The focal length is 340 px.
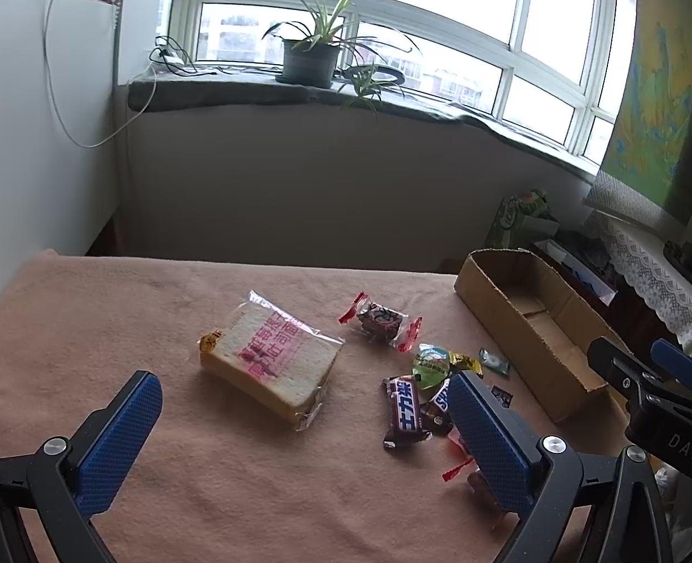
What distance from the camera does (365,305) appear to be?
15.13 inches

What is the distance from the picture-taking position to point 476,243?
108.1 cm

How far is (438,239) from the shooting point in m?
1.029

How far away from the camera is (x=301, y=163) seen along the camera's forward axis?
2.565 feet

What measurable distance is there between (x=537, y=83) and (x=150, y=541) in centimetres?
225.7

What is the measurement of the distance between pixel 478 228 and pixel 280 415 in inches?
37.78

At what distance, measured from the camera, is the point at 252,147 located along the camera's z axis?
729 mm

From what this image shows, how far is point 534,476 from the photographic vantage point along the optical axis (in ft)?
0.211

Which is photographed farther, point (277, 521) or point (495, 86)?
point (495, 86)

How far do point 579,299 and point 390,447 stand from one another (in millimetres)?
379

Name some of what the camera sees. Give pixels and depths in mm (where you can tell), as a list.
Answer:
- wrapped bread slice (271, 360): 279 mm
- empty cardboard box (534, 327)
- red-ended cake pack (381, 321): 365 mm

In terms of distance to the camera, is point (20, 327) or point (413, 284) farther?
point (413, 284)

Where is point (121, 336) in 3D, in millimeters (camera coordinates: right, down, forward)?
(-226, 58, 289)

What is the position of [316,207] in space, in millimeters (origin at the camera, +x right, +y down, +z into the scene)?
(-74, -190, 865)

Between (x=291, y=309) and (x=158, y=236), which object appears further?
(x=158, y=236)

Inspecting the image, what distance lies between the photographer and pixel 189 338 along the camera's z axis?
1.030 feet

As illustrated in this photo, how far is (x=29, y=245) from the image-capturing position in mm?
335

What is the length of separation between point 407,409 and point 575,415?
24.4 centimetres
